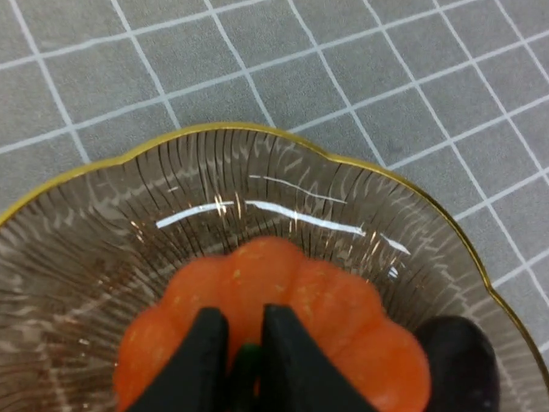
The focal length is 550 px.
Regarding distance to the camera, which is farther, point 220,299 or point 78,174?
point 78,174

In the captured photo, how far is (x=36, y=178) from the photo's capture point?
0.243 meters

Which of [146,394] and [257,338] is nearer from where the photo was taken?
[146,394]

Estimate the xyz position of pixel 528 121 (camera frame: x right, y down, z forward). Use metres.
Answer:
(0.179, -0.060, 0.406)

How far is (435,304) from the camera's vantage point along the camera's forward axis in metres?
0.263

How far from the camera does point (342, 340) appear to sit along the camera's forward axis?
132 millimetres

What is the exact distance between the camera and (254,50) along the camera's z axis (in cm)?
33.1

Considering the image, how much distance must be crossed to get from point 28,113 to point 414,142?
0.753ft

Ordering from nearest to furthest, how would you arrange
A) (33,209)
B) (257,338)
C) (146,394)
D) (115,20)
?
(146,394), (257,338), (33,209), (115,20)

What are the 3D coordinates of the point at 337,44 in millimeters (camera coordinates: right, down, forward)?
(40, -104, 359)

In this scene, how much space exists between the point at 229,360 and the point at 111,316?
0.122m

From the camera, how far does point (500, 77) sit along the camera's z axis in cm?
41.0

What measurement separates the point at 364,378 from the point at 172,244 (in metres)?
0.137

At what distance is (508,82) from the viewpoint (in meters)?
0.411

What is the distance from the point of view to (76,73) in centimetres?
27.1

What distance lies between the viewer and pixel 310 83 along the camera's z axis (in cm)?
34.0

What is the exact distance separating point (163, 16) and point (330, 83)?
109 millimetres

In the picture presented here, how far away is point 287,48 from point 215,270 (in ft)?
0.755

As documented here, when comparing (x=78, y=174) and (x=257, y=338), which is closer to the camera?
(x=257, y=338)

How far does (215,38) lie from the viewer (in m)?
0.321

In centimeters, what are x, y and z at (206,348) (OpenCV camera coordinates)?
(-1.2, 2.5, 9.4)

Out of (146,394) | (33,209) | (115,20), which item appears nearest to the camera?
(146,394)

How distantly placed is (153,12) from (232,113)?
7.2 cm
